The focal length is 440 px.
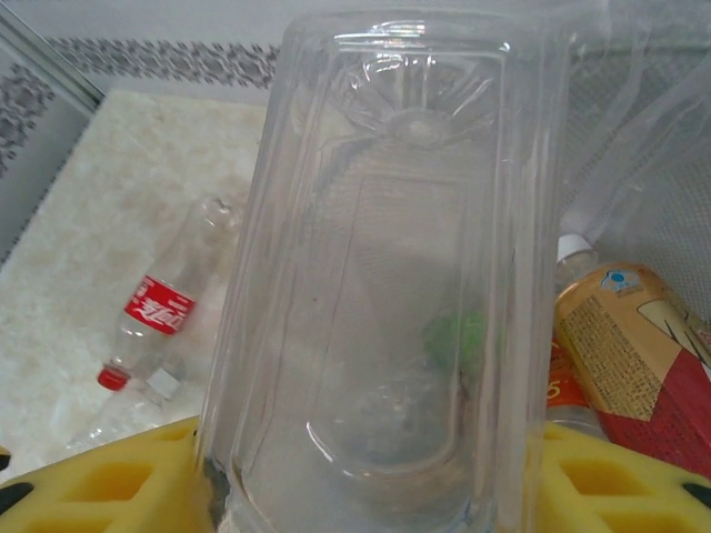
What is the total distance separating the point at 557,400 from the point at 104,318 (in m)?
0.537

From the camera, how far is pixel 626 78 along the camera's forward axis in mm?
172

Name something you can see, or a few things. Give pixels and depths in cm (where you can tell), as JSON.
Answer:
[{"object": "red-labelled bottle", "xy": [157, 305], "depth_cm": 47.0}, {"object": "large clear plastic bottle", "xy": [389, 255]}, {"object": "brown-labelled bottle", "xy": [622, 345], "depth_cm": 21.5}]

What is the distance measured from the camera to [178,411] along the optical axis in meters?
0.480

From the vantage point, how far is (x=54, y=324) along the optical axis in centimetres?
58.1

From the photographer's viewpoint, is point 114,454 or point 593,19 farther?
point 593,19

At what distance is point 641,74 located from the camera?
6.69 inches

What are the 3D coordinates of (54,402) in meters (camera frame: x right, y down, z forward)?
(-0.372, 0.163, 0.535)

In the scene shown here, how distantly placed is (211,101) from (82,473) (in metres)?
0.668

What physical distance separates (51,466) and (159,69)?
0.682m

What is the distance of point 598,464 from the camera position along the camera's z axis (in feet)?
0.231

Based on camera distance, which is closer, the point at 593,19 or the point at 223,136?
the point at 593,19

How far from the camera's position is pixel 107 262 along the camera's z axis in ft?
1.949

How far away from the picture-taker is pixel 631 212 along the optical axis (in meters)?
0.242

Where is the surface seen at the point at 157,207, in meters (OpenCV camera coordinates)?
(-0.275, -0.089, 0.603)

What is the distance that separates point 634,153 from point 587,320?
0.088 meters

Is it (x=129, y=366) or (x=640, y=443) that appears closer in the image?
(x=640, y=443)

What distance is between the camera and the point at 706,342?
205 mm
